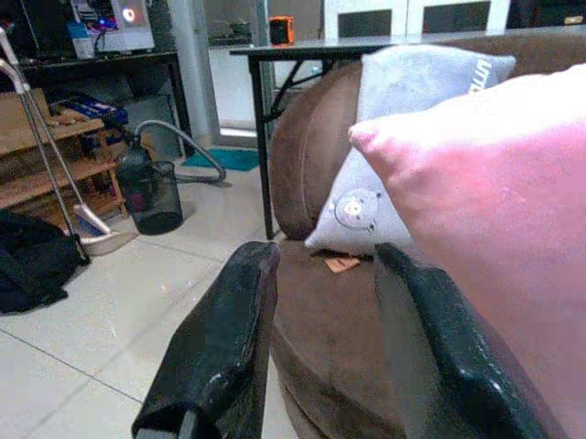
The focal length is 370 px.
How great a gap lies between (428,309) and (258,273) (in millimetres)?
34

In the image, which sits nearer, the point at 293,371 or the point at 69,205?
the point at 293,371

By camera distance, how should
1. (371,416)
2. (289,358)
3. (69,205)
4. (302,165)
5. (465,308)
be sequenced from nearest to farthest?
(465,308), (371,416), (289,358), (302,165), (69,205)

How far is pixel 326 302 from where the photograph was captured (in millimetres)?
559

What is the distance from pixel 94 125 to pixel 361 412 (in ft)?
4.833

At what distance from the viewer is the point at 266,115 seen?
4.168ft

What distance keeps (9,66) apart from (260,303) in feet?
4.533

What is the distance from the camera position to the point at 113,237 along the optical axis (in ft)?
4.643

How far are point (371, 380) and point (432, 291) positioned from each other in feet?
1.409

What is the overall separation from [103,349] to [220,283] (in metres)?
1.096

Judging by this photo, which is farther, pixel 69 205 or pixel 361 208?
pixel 69 205

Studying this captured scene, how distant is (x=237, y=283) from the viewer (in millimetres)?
74

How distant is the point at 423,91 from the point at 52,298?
4.016 ft

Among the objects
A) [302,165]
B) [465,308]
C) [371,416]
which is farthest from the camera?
[302,165]

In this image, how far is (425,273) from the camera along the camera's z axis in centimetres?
7.7

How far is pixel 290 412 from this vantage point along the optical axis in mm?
715

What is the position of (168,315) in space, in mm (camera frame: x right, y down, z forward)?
(-382, 287, 1100)

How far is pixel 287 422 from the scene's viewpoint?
0.771 meters

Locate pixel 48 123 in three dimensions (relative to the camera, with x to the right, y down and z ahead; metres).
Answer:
(-0.964, -0.369, 1.440)

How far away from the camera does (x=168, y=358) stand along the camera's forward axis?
6.3 cm

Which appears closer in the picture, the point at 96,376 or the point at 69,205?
the point at 96,376

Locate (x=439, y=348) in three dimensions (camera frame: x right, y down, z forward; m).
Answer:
(0.023, 0.021, 0.061)

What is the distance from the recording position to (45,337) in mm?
1042
